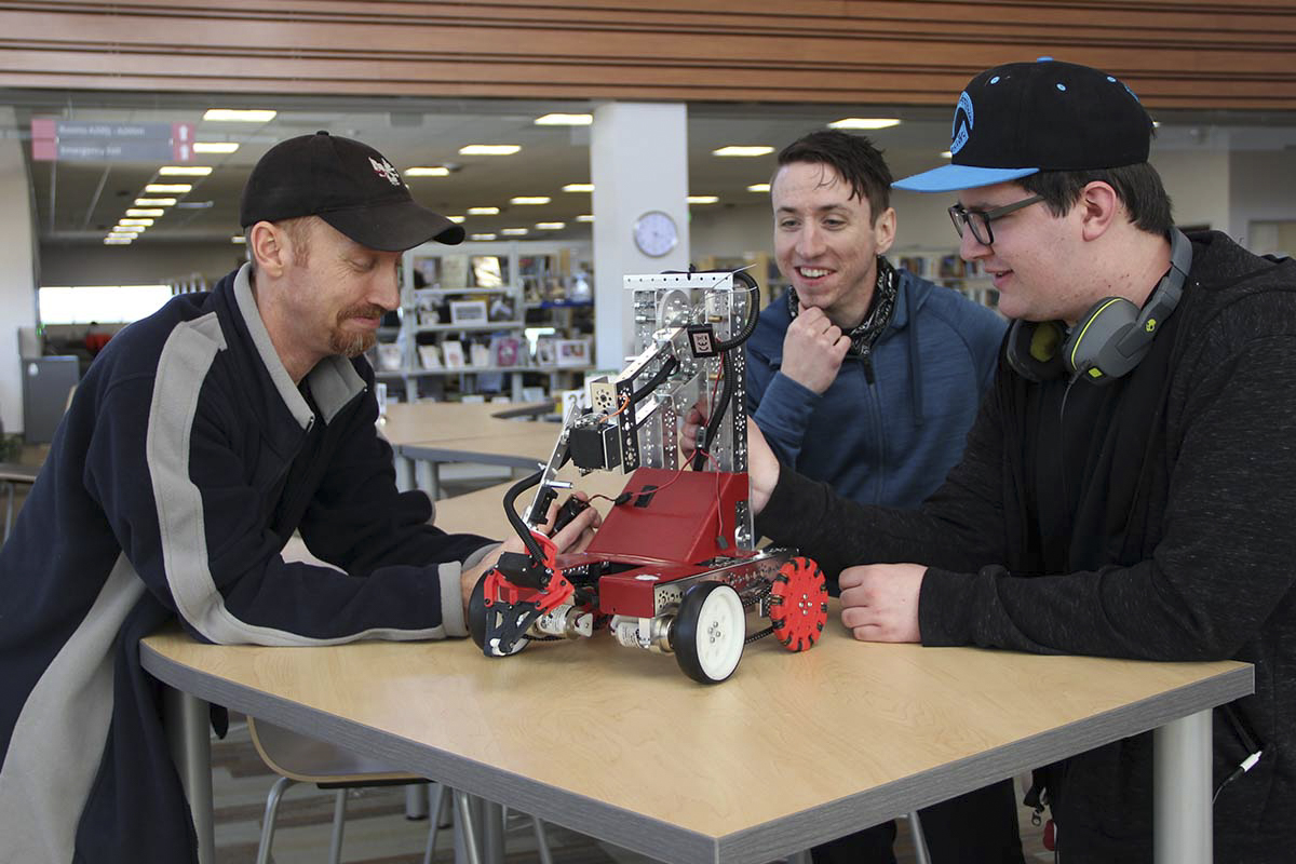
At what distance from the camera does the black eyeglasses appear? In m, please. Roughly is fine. 2.0 m
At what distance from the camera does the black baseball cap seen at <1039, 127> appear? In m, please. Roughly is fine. 2.0 m
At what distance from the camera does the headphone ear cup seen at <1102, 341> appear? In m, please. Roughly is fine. 2.0 m
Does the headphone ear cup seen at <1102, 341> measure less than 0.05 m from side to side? No
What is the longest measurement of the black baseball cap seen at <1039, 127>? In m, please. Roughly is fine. 0.3 m
